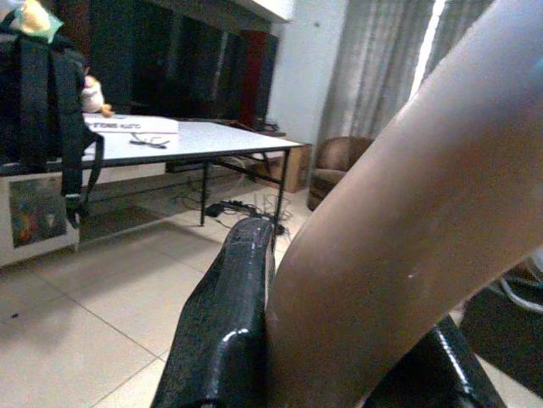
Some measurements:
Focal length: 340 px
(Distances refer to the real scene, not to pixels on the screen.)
* **range pixel (16, 81) to pixel (260, 342):** 0.82 m
* **measured depth of pixel (77, 127):** 0.74 m
* **pixel (16, 81) observed depth:** 0.67 m
* **closer one (pixel (448, 196), pixel (25, 156)):** pixel (448, 196)
